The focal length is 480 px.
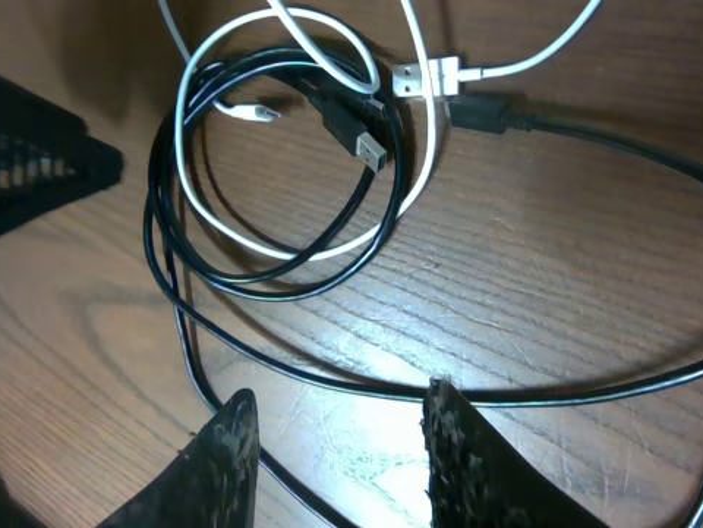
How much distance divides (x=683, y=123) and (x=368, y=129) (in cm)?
10.6

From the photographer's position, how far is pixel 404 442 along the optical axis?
20.4cm

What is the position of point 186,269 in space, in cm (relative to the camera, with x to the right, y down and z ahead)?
(-8.4, 0.3, 24.0)

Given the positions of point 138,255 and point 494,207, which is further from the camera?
point 138,255

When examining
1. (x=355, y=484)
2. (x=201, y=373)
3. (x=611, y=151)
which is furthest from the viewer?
(x=201, y=373)

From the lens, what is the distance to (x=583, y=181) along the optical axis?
0.550 feet

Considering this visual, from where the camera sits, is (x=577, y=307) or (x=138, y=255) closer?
(x=577, y=307)

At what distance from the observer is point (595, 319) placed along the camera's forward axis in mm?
171

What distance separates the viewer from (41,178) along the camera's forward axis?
18.5 centimetres

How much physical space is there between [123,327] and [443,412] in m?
0.231

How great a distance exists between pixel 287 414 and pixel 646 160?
0.178 m

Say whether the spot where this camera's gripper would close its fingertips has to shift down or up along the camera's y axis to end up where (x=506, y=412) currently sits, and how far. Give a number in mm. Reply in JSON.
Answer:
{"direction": "down", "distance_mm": 23}

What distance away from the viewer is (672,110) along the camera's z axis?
156 mm

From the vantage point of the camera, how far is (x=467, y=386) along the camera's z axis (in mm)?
191

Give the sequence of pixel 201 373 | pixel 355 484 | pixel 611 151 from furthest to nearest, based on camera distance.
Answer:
pixel 201 373, pixel 355 484, pixel 611 151

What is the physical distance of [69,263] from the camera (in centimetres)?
27.4

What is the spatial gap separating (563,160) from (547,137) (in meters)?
0.010

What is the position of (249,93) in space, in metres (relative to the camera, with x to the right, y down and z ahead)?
(-0.047, -0.078, 0.215)

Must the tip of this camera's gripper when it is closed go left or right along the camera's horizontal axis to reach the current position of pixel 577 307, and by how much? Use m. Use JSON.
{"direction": "right", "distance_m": 0.085}

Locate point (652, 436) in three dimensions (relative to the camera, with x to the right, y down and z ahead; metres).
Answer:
(0.104, 0.060, 0.168)

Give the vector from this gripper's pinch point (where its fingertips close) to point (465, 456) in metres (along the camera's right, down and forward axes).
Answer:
(0.020, -0.007, -0.027)

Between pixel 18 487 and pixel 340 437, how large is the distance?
0.858ft

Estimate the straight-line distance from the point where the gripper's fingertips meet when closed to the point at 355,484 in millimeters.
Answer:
137

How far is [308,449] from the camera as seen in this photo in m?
0.223

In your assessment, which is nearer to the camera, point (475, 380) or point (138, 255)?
point (475, 380)

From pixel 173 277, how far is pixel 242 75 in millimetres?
107

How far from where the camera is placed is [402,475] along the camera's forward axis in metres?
0.206
